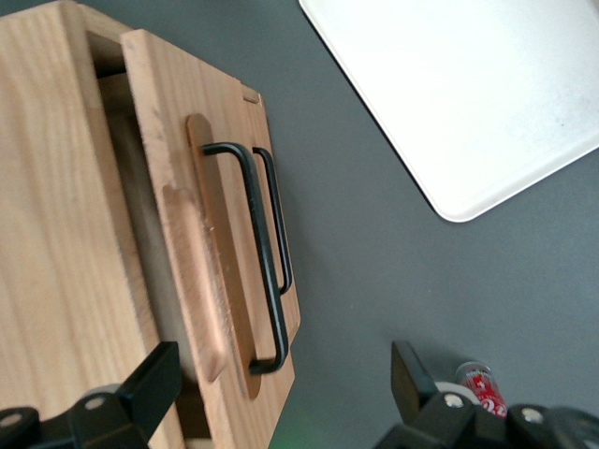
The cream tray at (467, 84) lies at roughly 44.7 centimeters from the camera.
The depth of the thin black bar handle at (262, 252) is 24.3 centimeters.
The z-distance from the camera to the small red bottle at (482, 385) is 47.6 centimeters.
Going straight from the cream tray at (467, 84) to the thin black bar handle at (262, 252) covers 36.5 centimeters.
